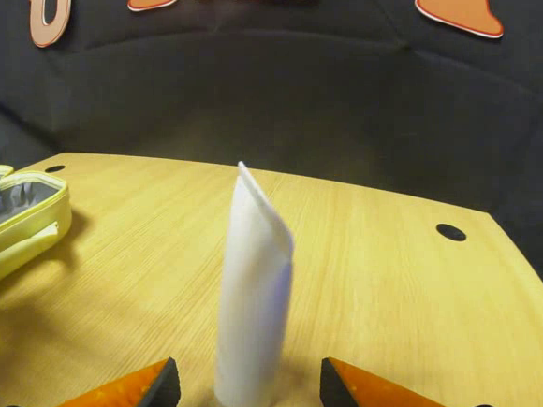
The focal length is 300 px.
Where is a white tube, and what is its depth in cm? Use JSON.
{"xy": [258, 250], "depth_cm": 10.5}
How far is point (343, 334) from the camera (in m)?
0.223
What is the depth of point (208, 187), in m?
0.479
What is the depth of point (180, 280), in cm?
27.8
